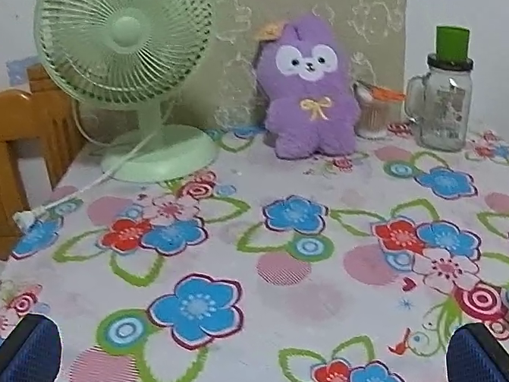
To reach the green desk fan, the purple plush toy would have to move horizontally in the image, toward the left.
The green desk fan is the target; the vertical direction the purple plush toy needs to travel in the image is up.
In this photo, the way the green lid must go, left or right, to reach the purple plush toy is left.
